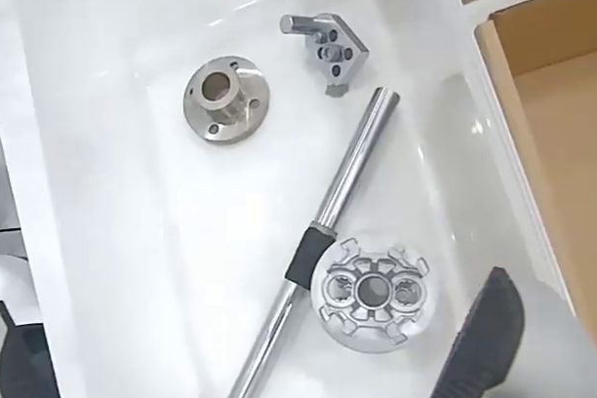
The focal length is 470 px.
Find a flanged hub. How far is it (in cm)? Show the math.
Pixel: (217, 101)
Endpoints: (190, 127), (261, 73)
Size in pixels = √((261 - 190)² + (127 - 73)²) = 89 px
True size ≈ 5.7 cm
Distance = focal length × true size / size in pixels = 470 × 5.7 / 89 = 30.1 cm
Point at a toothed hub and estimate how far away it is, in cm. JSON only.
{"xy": [375, 293], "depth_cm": 22.5}
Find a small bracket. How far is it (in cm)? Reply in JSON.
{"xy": [333, 52], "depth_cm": 27.8}
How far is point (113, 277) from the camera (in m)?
0.31
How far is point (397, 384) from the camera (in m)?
0.26
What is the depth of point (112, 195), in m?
0.32
